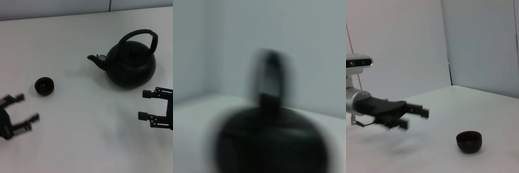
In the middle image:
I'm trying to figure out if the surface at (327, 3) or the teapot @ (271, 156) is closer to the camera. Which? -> the teapot @ (271, 156)
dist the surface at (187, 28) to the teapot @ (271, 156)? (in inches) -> approximately 18.7 inches
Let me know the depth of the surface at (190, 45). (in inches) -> approximately 33.3 inches
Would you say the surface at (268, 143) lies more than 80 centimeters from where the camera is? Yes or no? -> no
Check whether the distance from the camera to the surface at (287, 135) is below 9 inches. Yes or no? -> no
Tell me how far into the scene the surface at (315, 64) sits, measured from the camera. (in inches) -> approximately 34.3 inches
